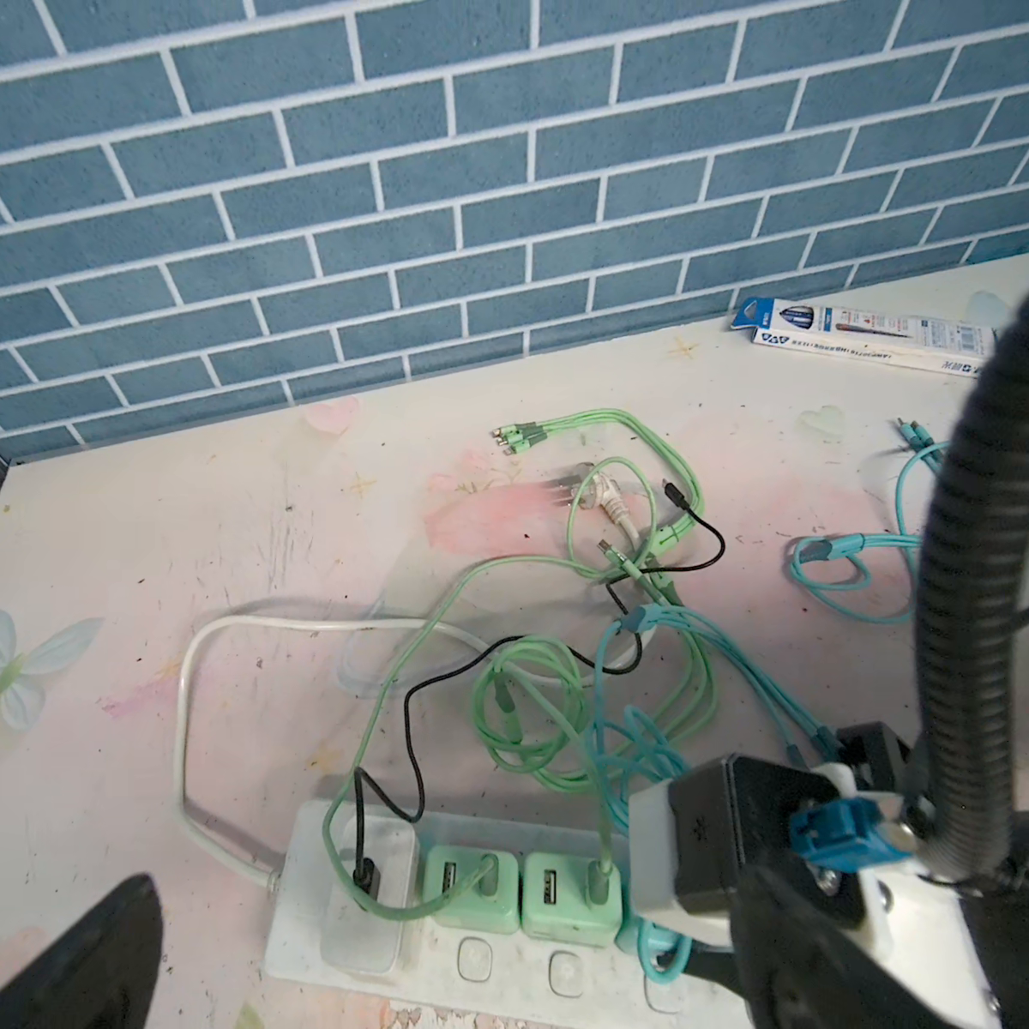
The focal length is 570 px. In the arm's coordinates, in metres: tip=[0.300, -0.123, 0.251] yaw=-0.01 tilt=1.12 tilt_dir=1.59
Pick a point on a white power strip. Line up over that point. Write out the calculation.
White power strip: pixel (511, 977)
Spot straight below the gripper: (467, 988)
Error right in the image ≈ 0.021 m
Error up in the image ≈ 0.004 m
Image right, in the arm's axes = (cos(yaw), sin(yaw)) = (cos(-0.01), sin(-0.01)) = (1.000, -0.010)
Image up, in the arm's axes = (-sin(yaw), cos(yaw)) = (0.010, 1.000)
Move = error right * image right + error up * image up = 0.021 * (1.000, -0.010) + 0.004 * (0.010, 1.000) = (0.021, 0.004) m
Goal = tip + move = (0.300, -0.123) + (0.021, 0.004) = (0.321, -0.119) m
Distance to move = sqrt(0.021^2 + 0.004^2) = 0.021 m
Lined up already (within 0.02 m)? 0.021 >= 0.02, so no
